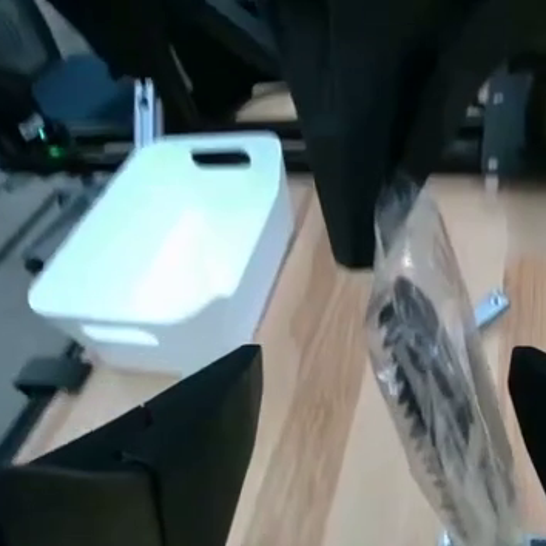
### 300 mm: is the white bin wider than that?
A. Yes B. No
B

